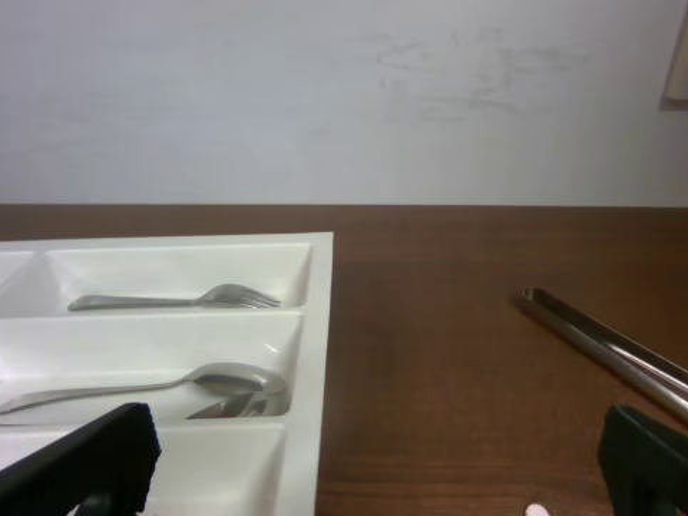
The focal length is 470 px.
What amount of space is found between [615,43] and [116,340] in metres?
0.59

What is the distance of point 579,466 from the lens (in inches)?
10.69

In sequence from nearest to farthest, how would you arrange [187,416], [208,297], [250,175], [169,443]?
[169,443]
[187,416]
[208,297]
[250,175]

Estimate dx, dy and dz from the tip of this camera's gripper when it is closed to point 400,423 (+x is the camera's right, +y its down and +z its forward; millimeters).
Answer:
(32, 76, 213)

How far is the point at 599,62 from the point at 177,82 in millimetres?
502

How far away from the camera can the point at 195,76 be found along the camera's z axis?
1.862 feet

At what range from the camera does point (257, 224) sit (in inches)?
23.29

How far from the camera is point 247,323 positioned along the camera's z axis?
0.34m

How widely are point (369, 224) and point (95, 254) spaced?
0.982 ft

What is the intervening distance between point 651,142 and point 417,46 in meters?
0.32

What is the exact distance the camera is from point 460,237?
544 mm

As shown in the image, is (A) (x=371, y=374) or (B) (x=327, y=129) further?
(B) (x=327, y=129)

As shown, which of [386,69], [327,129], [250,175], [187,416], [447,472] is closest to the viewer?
[447,472]

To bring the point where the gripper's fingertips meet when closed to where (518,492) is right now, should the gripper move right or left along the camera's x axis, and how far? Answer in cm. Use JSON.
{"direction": "right", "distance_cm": 9.4}

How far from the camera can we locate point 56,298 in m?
0.43

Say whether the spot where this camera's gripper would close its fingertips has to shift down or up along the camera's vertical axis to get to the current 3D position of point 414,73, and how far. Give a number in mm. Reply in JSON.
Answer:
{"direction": "up", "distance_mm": 253}

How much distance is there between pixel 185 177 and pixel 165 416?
393 millimetres

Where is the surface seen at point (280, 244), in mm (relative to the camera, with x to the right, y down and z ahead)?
(-57, -12, 427)

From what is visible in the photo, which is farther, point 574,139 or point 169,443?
point 574,139

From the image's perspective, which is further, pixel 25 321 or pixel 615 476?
pixel 25 321

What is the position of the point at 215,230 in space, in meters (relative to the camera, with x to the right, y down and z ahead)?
(-0.155, -0.034, 0.578)

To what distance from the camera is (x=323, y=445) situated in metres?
0.29

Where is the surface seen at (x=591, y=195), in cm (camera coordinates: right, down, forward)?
(33.3, -8.4, 60.3)

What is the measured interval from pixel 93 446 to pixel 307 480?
0.525ft

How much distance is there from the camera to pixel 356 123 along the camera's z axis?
1.905ft

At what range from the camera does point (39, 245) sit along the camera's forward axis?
1.448ft

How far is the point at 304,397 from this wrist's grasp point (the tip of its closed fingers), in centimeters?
17.7
